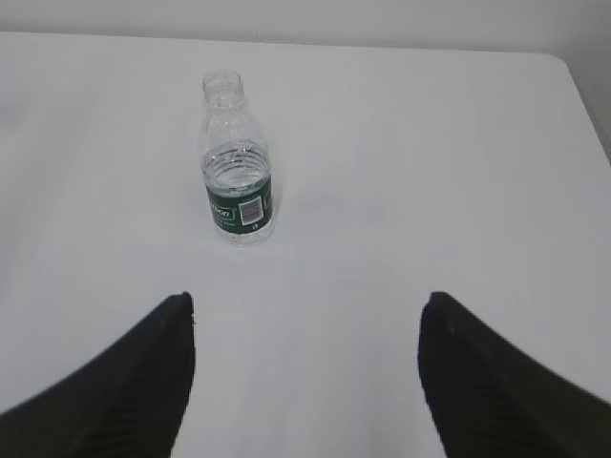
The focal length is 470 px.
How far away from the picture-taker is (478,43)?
690mm

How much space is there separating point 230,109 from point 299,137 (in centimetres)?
20.7

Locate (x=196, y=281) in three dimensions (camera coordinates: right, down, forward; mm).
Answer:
(-103, 65, 434)

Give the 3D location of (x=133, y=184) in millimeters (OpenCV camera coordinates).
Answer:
(-190, -29, 511)

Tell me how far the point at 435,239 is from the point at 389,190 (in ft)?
0.252

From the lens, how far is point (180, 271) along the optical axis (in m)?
0.441

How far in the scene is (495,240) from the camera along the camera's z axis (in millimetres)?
461

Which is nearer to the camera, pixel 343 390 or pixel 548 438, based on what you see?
pixel 548 438

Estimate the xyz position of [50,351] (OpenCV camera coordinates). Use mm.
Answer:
(-213, 116, 390)

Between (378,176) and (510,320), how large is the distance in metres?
0.199

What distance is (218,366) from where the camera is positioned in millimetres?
381

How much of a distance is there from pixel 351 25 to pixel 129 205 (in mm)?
413

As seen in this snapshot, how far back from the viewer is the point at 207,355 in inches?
15.26

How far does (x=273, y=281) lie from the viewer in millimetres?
434

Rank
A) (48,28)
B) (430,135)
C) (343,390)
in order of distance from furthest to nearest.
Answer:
(48,28), (430,135), (343,390)

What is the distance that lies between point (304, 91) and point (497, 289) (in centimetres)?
34.7

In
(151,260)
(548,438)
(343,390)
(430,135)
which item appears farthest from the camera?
(430,135)

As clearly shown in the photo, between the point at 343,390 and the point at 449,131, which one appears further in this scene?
the point at 449,131

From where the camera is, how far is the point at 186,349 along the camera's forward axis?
0.109 meters

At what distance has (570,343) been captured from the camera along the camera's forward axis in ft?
1.283

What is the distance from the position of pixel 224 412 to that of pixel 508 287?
0.878 feet

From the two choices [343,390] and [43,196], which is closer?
[343,390]

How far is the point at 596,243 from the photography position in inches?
18.03
